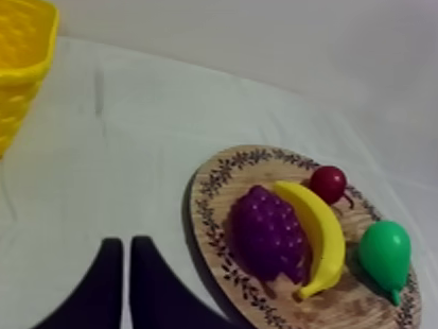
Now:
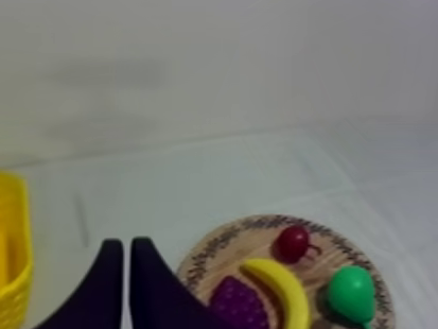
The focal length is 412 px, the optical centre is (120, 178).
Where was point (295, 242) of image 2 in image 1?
[332, 182]
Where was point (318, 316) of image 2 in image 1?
[346, 270]
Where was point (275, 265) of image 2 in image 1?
[310, 194]
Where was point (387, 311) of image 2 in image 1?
[414, 291]
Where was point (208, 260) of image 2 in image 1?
[235, 169]
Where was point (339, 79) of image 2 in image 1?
[386, 72]
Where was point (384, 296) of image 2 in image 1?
[411, 275]
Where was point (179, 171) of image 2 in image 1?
[213, 89]
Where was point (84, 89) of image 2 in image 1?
out of view
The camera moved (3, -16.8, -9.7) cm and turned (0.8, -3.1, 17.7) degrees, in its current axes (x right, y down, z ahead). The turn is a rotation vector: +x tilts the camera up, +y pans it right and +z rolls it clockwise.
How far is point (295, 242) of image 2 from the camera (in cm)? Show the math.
In image 1: (332, 182)
Lens distortion: too large to triangulate
Depth ≈ 55.1 cm
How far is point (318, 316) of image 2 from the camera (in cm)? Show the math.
In image 1: (346, 270)
Lens distortion: too large to triangulate
Depth ≈ 49.7 cm
